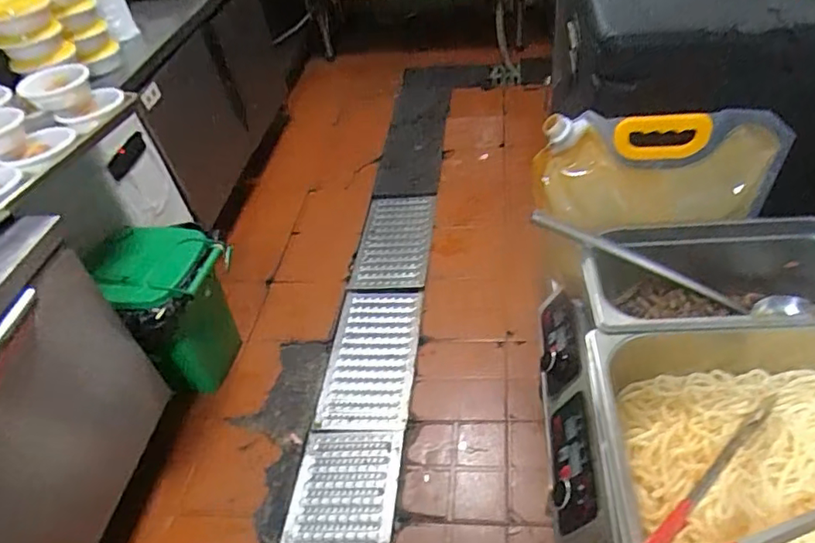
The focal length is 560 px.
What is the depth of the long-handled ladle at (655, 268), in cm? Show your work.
Opposite edges: (531, 221), (813, 315)
Real size ≈ 35.0 cm
Size in pixels = √((813 - 531)² + (315 - 221)²) = 297 px
Distance = focal length · real size / size in pixels = 560 · 35.0 / 297 = 66.0 cm
